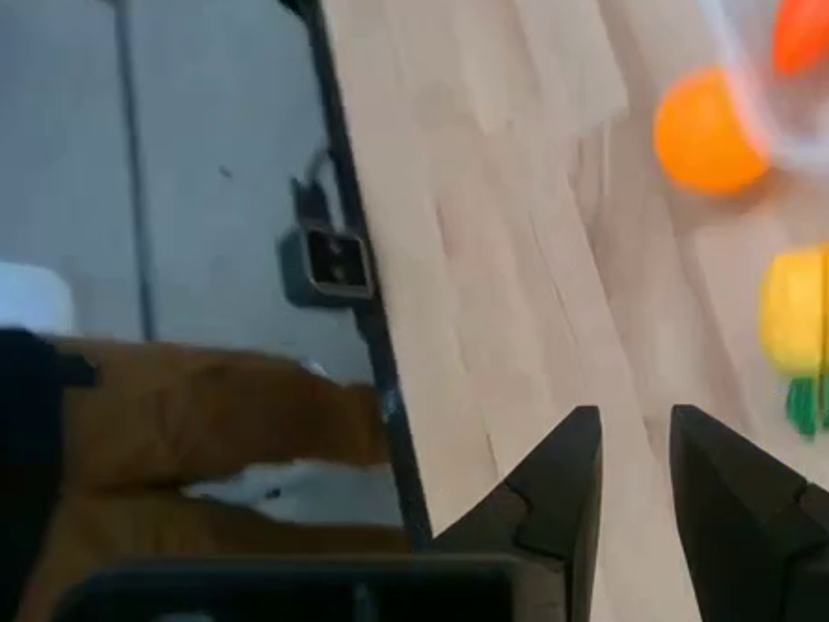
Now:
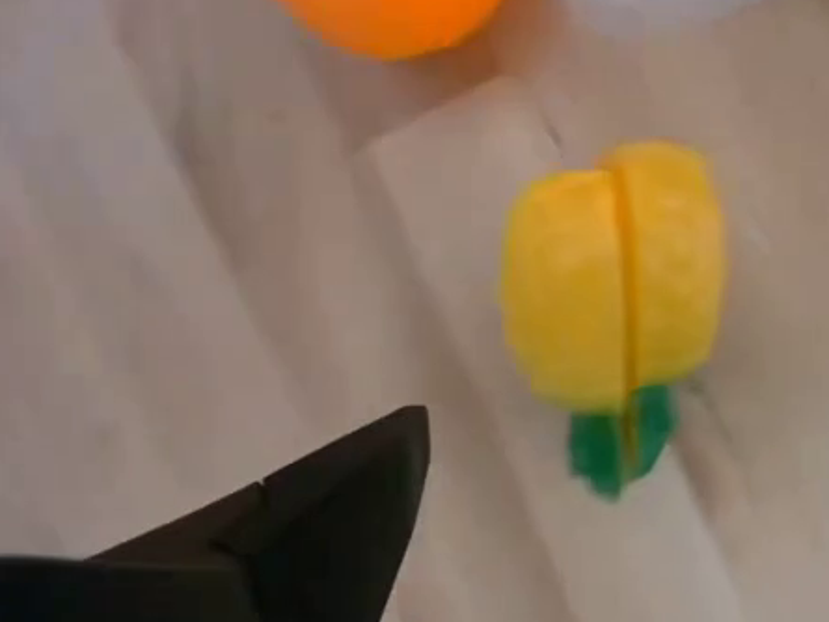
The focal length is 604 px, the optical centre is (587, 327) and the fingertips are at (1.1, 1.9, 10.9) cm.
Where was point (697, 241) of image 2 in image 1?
out of view
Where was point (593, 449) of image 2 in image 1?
[799, 401]
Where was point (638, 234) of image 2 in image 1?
out of view
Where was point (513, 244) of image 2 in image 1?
[766, 284]
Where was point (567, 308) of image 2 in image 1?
[792, 315]
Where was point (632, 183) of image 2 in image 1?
out of view
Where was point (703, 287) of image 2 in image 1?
out of view
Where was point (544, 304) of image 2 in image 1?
[780, 313]
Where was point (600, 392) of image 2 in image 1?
[808, 365]
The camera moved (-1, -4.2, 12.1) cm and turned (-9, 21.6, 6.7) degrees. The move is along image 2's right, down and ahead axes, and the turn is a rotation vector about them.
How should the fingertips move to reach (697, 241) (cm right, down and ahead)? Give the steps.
Same point in image 1: out of view, so can't triangulate
Depth ≈ 11.8 cm
Right of the camera = (x - centre x) × depth / focal length = (697 - 587) × 11.8 / 604 = 2.1 cm
Down from the camera = (y - centre y) × depth / focal length = (241 - 327) × 11.8 / 604 = -1.7 cm
Offset = (right, down, depth) - fingertips = (2.1, -1.7, 11.8) - (1.1, 1.9, 10.9) = (1.0, -3.6, 0.9) cm
Between the fingers? no
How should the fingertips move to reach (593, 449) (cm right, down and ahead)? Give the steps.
Same point in image 1: (799, 401)
Lens distortion: small
With the camera's turn undone = (799, 401) rotated by (9, -21.6, -6.7) degrees = (564, 293)
Parallax in y = 293 - 449 = -156 px
Pixels from centre = 293 - 327 = -34 px
Depth = (focal length × move down - pixels from centre × move ahead) / parallax = (604 × (-4.2) - (-34) × 12.1) / (-156) = (-2536.8 - (-411.4)) / (-156) = -2125.4 / (-156) = 13.6 cm
Right of the camera = (x - centre x) × depth / focal length = (593 - 587) × 13.6 / 604 = 0.1 cm
Down from the camera = (y - centre y) × depth / focal length = (449 - 327) × 13.6 / 604 = 2.7 cm
Offset = (right, down, depth) - fingertips = (0.1, 2.7, 13.6) - (1.1, 1.9, 10.9) = (-1.0, 0.8, 2.7) cm
Between the fingers? no
